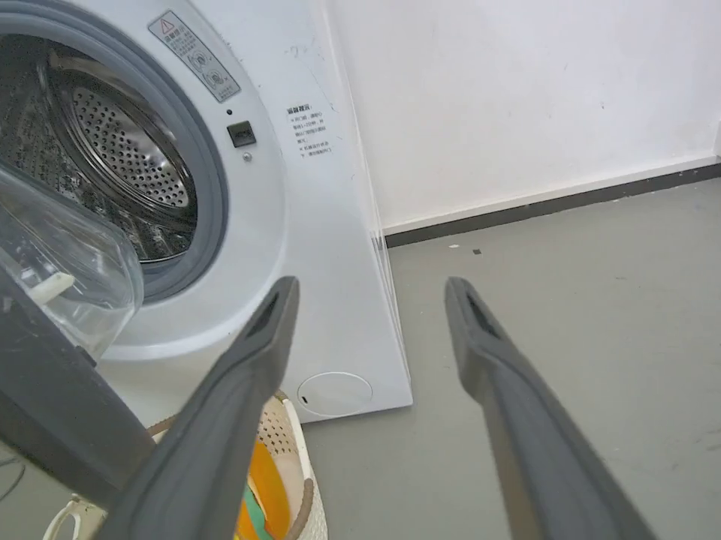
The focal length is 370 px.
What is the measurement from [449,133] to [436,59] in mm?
158

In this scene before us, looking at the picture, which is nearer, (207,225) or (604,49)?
(207,225)

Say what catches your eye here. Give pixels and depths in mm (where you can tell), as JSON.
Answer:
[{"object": "door", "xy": [92, 270]}, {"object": "machine", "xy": [306, 226], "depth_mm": 395}]

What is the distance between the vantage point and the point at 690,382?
1.740 feet

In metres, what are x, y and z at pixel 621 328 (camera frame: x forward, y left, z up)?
(0.638, -0.460, -0.104)

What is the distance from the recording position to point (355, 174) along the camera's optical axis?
0.37 m

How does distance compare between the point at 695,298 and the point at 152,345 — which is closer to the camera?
the point at 152,345

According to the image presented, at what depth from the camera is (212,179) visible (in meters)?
0.38

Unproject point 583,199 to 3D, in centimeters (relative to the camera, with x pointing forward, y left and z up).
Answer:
(94.3, -57.8, 18.3)

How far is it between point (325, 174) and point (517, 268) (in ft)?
2.03

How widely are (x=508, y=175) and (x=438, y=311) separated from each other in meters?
0.40

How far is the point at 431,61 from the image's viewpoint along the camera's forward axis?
0.76 m

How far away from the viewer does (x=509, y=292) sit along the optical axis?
2.562ft

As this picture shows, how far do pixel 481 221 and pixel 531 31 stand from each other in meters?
0.44

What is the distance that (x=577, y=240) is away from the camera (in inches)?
33.99

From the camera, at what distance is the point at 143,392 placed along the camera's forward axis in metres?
0.55

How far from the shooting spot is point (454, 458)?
0.54 metres

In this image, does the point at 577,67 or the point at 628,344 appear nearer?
the point at 628,344
